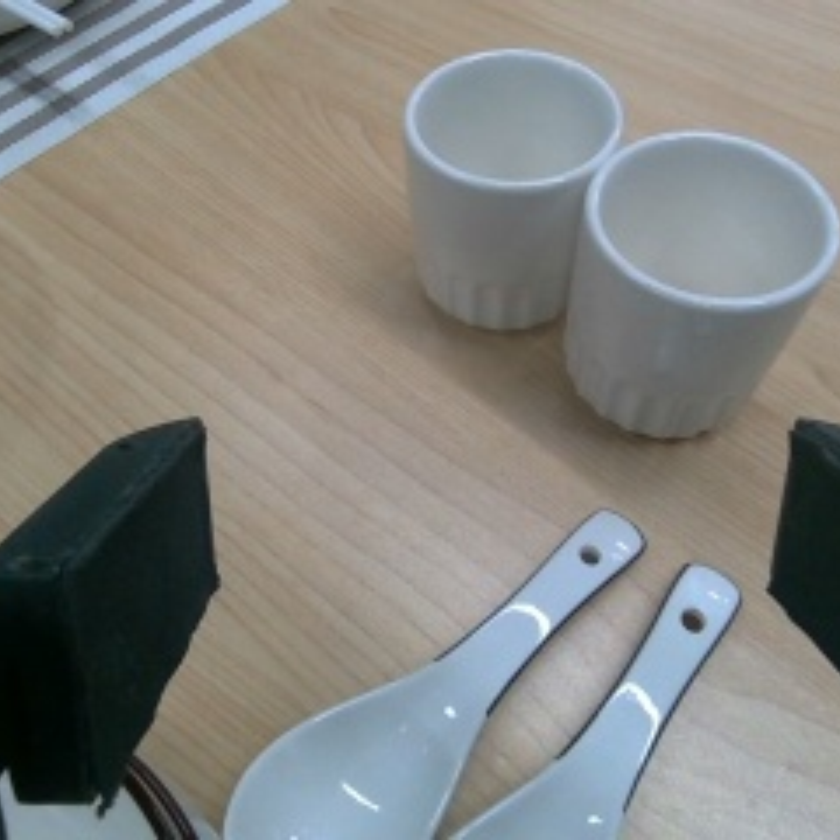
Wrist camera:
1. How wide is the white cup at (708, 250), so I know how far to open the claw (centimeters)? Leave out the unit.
5.9
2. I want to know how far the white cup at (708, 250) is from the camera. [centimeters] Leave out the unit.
22.6
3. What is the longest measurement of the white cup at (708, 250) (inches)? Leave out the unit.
3.3
